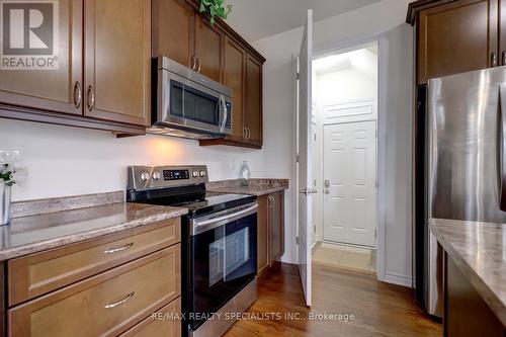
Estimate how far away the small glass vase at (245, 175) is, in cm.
295.9
